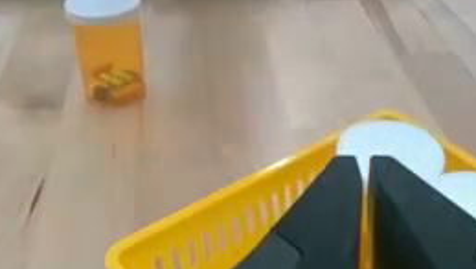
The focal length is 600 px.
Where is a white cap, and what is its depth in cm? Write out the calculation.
Location: (100, 6)
Opposite edges: (65, 10), (139, 1)
Apparent size = √((139 - 65)² + (10 - 1)²) = 75 px
True size ≈ 4.4 cm
Distance from the camera = focal length × true size / apparent size = 600 × 4.4 / 75 = 35.2 cm
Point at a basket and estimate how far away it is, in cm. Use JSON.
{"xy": [177, 255], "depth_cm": 23.1}
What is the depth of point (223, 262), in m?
0.247
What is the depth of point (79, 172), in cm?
33.6
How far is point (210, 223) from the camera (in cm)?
23.9
